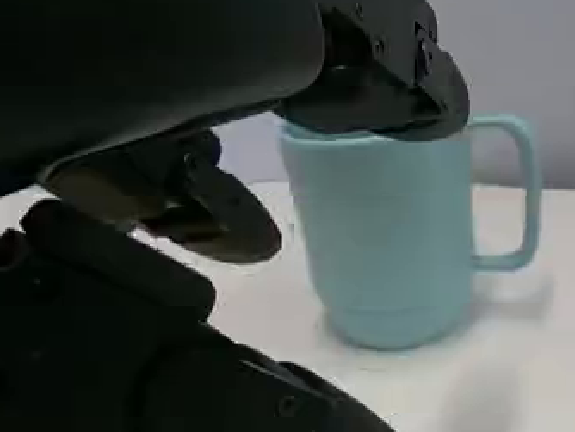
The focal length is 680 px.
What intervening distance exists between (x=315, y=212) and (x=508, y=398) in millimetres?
110

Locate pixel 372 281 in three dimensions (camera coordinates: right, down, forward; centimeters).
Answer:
(3.7, 2.9, 29.4)

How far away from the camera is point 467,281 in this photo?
1.026ft

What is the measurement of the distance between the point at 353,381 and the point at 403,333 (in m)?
0.032

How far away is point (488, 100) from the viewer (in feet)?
1.459

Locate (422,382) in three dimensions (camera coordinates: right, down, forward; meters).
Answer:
(0.058, 0.072, 0.286)

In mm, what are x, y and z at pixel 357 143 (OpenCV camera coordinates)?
(27, -28, 264)

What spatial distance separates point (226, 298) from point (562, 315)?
18.3 centimetres

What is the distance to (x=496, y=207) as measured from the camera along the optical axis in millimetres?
442

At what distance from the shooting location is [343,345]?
323 millimetres

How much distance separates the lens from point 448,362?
0.295 metres

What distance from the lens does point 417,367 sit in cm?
29.5

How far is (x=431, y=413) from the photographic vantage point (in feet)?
0.870

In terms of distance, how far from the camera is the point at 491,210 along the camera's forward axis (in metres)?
0.437

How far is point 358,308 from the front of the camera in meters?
0.303

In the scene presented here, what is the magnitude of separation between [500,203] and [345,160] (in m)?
0.212

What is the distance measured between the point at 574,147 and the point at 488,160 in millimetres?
59
